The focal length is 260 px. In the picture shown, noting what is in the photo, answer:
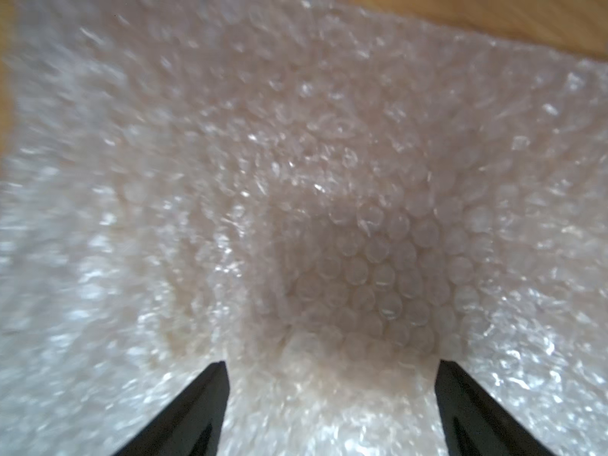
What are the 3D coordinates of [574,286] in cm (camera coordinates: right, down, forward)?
(10.3, 2.1, 8.9)

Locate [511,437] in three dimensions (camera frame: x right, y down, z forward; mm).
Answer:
(50, 47, 57)

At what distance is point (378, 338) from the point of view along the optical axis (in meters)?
0.10

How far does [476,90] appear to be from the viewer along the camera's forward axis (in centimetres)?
8.8

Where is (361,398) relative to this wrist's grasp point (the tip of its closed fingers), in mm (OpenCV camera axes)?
(17, 17, 12)

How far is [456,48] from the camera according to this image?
88 millimetres

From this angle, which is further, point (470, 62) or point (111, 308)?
point (111, 308)

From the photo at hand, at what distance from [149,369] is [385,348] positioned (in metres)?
0.10

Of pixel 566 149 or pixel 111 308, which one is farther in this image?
pixel 111 308

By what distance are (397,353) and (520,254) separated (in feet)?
0.20

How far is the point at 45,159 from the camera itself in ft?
0.38

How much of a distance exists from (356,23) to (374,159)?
0.05 metres

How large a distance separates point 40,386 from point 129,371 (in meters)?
0.05

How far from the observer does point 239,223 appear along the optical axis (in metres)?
0.10

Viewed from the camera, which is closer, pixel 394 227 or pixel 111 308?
pixel 394 227

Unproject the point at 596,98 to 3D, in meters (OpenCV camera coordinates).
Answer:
(0.103, -0.043, 0.082)

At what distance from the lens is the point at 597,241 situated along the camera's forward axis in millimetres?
86

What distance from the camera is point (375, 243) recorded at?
0.10 metres

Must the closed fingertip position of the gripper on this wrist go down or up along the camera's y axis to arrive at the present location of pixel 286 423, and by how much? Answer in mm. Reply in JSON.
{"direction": "down", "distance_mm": 29}

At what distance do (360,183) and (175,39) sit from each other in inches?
3.46

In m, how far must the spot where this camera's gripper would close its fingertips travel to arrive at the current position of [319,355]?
0.01

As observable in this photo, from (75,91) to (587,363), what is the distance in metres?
0.23

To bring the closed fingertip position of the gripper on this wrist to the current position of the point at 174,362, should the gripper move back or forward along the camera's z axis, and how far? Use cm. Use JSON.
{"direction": "forward", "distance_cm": 2.1}

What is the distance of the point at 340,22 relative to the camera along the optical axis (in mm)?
93

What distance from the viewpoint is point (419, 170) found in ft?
0.31
